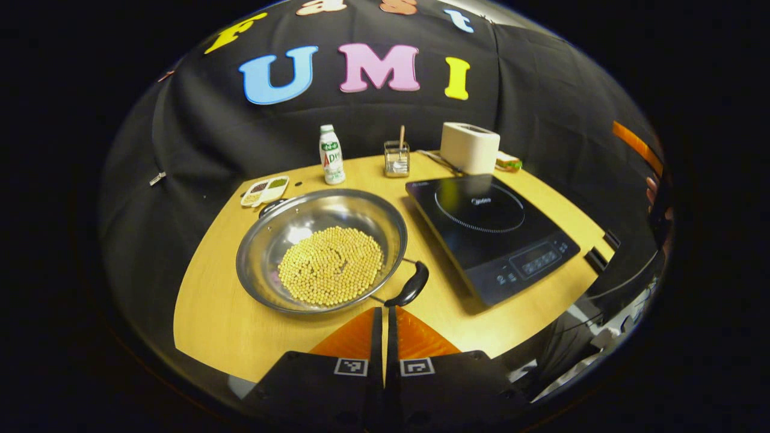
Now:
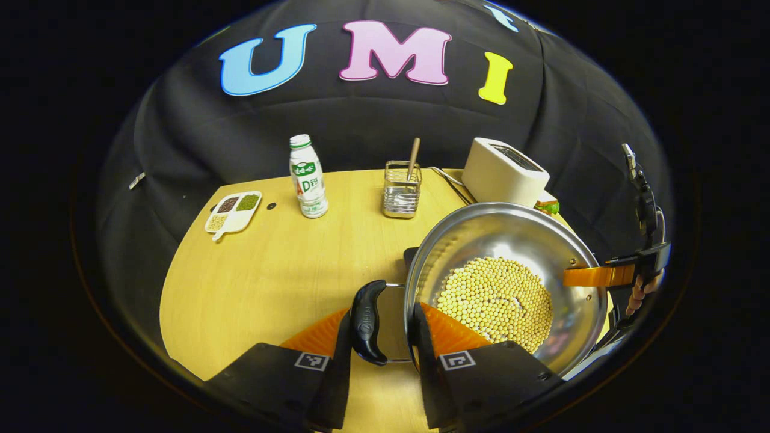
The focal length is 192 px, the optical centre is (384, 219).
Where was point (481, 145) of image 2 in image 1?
[449, 126]
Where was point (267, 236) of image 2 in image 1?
hidden
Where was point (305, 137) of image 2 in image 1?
[330, 126]
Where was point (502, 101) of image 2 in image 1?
[465, 96]
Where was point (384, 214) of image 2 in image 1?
[387, 176]
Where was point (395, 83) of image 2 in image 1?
[381, 92]
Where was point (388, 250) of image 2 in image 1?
[395, 194]
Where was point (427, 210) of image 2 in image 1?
[417, 173]
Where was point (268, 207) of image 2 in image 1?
[296, 184]
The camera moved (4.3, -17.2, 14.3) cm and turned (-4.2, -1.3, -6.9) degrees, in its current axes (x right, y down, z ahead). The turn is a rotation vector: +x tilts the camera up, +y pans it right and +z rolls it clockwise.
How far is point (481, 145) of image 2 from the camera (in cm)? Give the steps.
In image 1: (449, 126)
Lens distortion: too large to triangulate
Depth ~ 39.5 cm
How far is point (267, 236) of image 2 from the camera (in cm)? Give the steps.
In image 1: hidden, so can't triangulate
Depth ~ 36.6 cm
